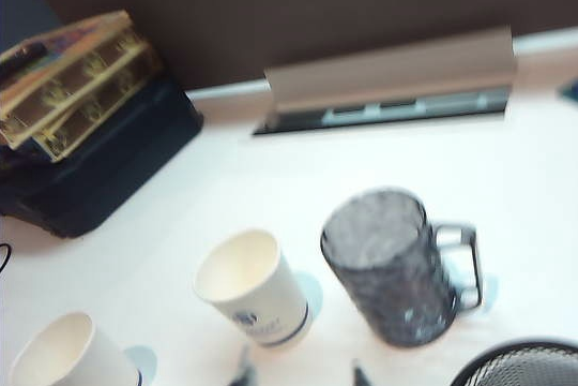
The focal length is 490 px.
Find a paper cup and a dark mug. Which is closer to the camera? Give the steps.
Paper cup: at (253, 291), depth ≈ 34.8 cm
Dark mug: at (381, 250), depth ≈ 39.5 cm
Compare the depths: 34.8 < 39.5
Closer to the camera: paper cup
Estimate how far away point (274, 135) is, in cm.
70.0
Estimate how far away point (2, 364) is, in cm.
53.3
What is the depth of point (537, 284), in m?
0.362
